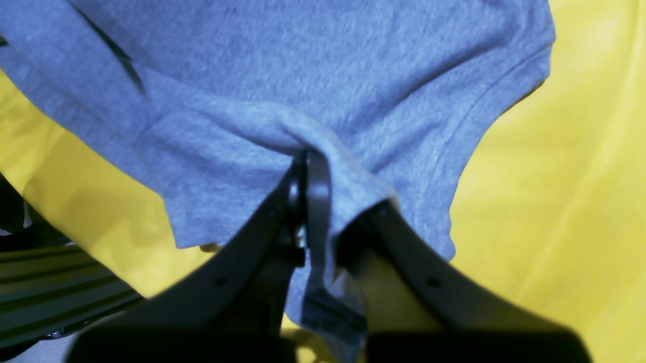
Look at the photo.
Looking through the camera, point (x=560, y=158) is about 196 mm away.
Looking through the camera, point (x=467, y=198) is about 198 mm away.
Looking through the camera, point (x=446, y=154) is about 187 mm away.
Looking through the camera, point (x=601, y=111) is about 196 mm away.
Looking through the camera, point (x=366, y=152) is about 194 mm away.
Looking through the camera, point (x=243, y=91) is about 215 mm away.
